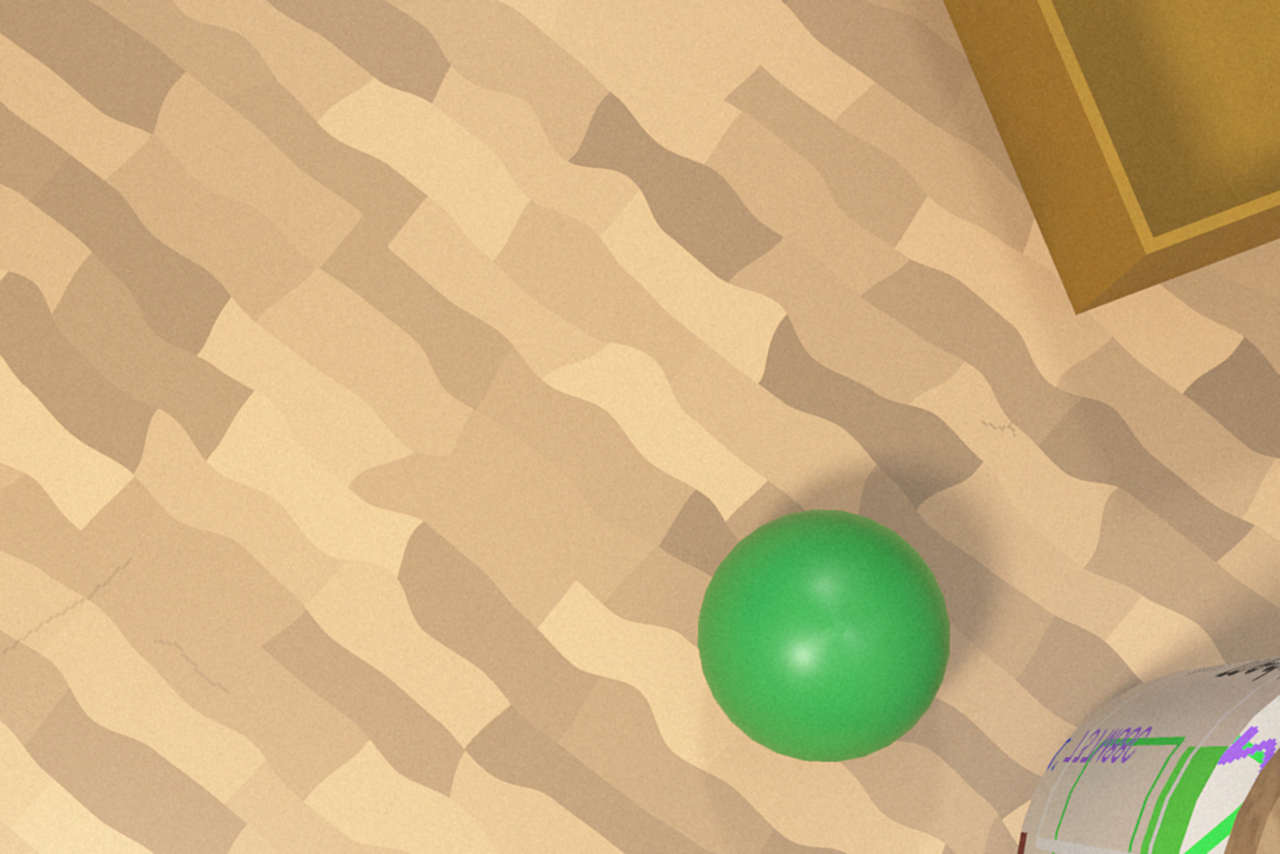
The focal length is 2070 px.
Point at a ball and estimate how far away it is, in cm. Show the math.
Position in the image: (824, 636)
Opposite edges: (698, 635), (949, 635)
Size in the image = 949 - 698 = 251 px
Physical size ≈ 3.9 cm
Depth = focal length * physical size / size in the image = 2070 * 3.9 / 251 = 32.2 cm
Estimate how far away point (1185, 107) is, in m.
0.361
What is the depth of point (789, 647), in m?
0.308
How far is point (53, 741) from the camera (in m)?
0.340
